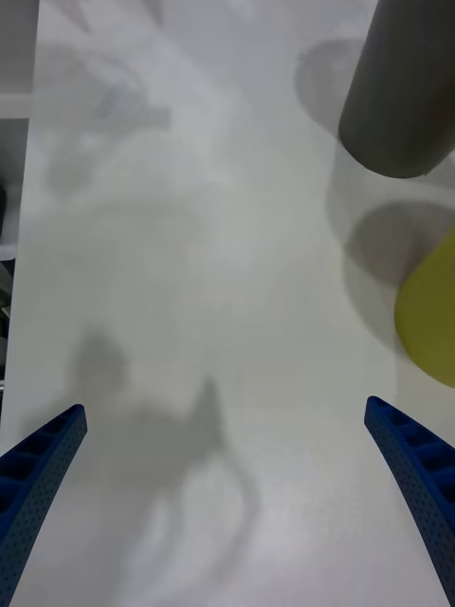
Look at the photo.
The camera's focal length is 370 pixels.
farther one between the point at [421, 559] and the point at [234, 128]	the point at [234, 128]
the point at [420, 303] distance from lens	374 millimeters
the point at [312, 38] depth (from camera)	594 millimeters
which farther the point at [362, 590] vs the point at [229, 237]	the point at [229, 237]
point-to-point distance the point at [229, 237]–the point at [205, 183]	83 millimeters
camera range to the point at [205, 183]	471 millimeters
